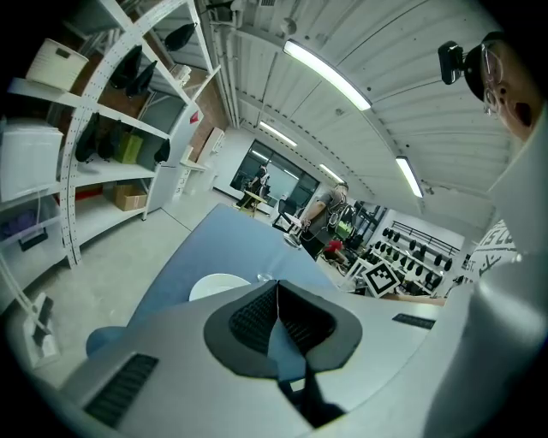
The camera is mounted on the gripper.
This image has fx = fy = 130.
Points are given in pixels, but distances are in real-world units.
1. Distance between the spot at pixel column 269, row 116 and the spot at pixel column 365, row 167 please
282cm.
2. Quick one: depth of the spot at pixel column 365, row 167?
292cm.
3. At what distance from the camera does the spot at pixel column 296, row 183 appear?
465cm.
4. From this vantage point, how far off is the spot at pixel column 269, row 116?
277cm.
